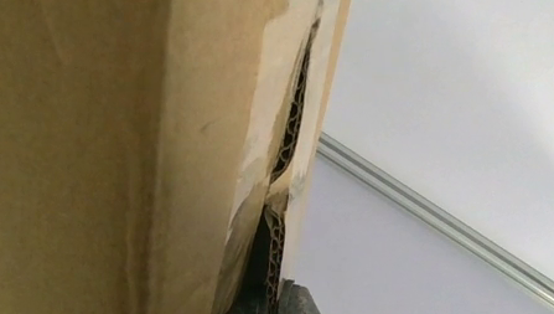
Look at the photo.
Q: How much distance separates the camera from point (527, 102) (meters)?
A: 0.628 m.
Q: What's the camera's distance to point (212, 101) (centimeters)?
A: 8.1 cm.
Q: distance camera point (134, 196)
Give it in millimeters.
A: 79 mm.
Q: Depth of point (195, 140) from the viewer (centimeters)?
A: 8.1 cm.
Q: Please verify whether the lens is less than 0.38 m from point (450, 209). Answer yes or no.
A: No.
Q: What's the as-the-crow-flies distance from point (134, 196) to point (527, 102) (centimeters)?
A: 63.7 cm.
